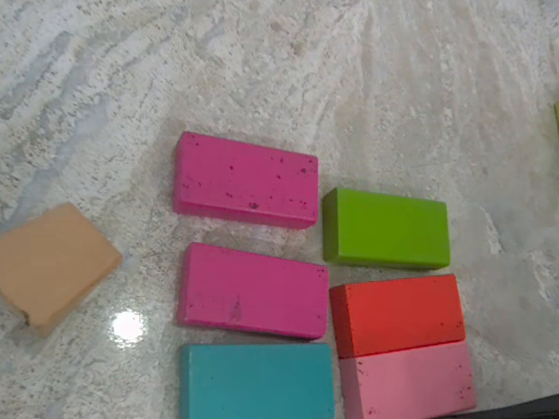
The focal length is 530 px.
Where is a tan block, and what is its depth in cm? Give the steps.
Location: (49, 259)
Opposite edges: (14, 228), (82, 298)
Apparent size = √((82 − 14)² + (298 − 228)²) = 98 px
True size ≈ 3.0 cm
Depth = focal length × true size ÷ apparent size = 530 × 3.0 ÷ 98 = 16.2 cm
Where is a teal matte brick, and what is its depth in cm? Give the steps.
Location: (245, 385)
Opposite edges: (181, 387), (332, 386)
Apparent size = √((332 − 181)² + (387 − 386)²) = 151 px
True size ≈ 6.1 cm
Depth = focal length × true size ÷ apparent size = 530 × 6.1 ÷ 151 = 21.4 cm
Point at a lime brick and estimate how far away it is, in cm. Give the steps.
Location: (377, 229)
Opposite edges: (383, 265), (389, 195)
Apparent size = √((389 − 383)² + (265 − 195)²) = 70 px
True size ≈ 3.0 cm
Depth = focal length × true size ÷ apparent size = 530 × 3.0 ÷ 70 = 22.7 cm
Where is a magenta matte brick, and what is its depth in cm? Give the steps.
Location: (234, 180)
Opposite edges: (175, 171), (318, 189)
Apparent size = √((318 − 175)² + (189 − 171)²) = 144 px
True size ≈ 6.1 cm
Depth = focal length × true size ÷ apparent size = 530 × 6.1 ÷ 144 = 22.5 cm
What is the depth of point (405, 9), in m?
0.288
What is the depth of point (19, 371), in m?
0.189
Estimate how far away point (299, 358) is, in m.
0.215
